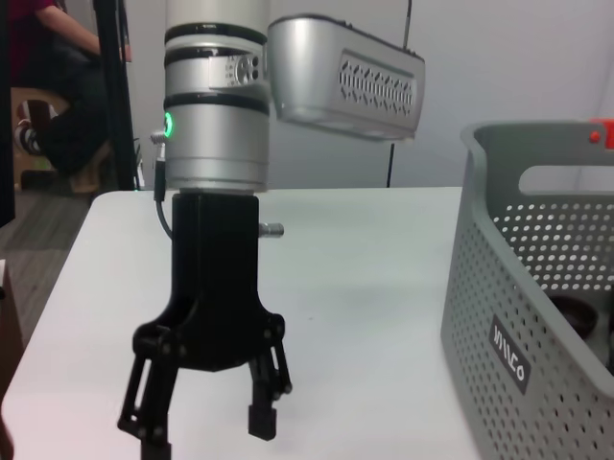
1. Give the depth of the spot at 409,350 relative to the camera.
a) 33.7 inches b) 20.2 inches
b
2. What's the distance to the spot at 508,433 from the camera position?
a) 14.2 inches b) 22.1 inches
a
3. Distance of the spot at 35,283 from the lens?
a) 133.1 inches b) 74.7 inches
b
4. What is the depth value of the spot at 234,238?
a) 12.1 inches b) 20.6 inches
a
